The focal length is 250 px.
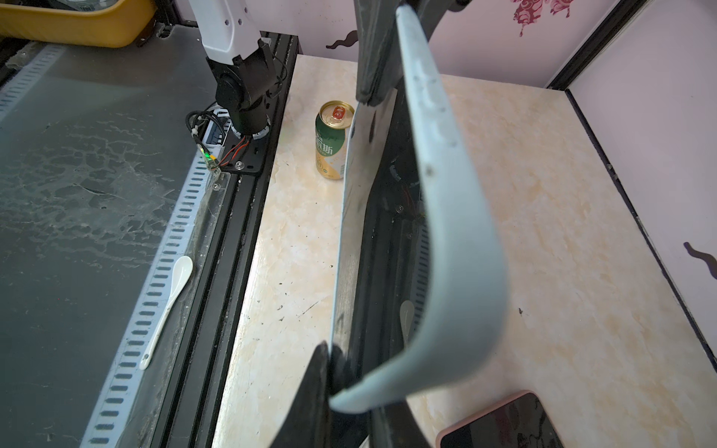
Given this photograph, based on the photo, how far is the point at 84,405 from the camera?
276 millimetres

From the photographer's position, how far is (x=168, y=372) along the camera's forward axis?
297mm

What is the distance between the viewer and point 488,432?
0.983 feet

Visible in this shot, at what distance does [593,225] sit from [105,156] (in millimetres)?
874

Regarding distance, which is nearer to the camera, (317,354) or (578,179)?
(317,354)

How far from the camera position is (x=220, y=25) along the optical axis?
0.295m

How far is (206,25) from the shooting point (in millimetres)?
302

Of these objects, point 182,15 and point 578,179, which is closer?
point 578,179

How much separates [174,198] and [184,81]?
0.271m

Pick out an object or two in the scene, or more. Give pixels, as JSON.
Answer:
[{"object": "case", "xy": [446, 194]}, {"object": "phone", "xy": [347, 232]}]

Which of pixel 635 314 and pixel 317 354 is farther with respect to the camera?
pixel 635 314

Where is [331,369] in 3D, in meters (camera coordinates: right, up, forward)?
(-0.005, -0.043, 0.073)

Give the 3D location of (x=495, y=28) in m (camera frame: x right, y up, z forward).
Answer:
(0.360, 0.420, 0.612)

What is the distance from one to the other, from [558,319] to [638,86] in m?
0.530

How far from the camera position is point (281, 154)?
0.465 meters

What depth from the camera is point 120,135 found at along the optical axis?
1.444 feet

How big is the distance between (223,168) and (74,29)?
0.424 m

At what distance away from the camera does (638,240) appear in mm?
468
